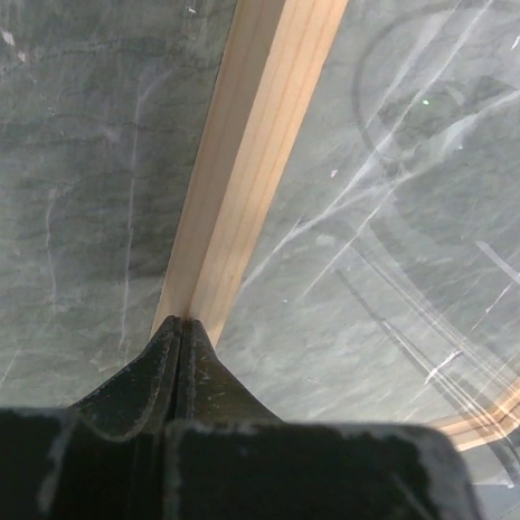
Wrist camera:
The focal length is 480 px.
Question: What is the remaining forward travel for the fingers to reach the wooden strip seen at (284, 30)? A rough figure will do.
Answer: Counting only the direction the gripper points, the wooden strip seen at (284, 30) is ahead of the jaw tips by 3 cm.

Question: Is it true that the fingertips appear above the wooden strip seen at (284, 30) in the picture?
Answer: No.

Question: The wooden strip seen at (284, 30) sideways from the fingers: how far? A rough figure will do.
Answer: The lateral move that lines the hand up with the wooden strip seen at (284, 30) is 2 cm to the right.

